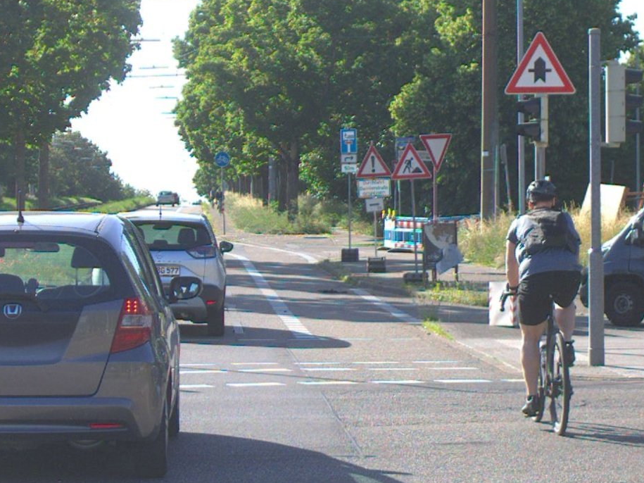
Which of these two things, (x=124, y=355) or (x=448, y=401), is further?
(x=448, y=401)

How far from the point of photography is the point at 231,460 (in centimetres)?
1430

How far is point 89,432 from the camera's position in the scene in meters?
12.6

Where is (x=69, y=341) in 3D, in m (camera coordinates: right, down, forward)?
(-1.31, 0.51, 12.45)

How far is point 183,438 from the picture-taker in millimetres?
15463

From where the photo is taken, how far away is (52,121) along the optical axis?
191 ft

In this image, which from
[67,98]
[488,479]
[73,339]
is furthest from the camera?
[67,98]

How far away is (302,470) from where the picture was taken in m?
13.8

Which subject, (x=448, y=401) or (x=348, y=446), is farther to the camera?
(x=448, y=401)

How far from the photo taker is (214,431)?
1596 centimetres

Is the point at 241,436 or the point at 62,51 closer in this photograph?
the point at 241,436

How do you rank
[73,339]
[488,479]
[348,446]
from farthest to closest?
[348,446] → [488,479] → [73,339]

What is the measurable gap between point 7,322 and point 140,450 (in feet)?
3.52

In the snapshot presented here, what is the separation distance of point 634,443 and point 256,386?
17.9ft

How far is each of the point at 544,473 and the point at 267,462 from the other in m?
1.63

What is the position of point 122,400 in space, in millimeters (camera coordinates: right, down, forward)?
(-1046, 827, 12637)

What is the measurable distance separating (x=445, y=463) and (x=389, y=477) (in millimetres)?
957

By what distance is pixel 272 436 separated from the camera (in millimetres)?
15551

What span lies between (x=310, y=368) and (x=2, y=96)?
90.9 feet

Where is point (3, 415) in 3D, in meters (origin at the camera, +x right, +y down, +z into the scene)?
(-1.66, 0.90, 12.55)

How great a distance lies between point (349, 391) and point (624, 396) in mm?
2236

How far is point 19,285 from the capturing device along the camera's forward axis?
14.3 meters

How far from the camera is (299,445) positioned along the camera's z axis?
1519 cm
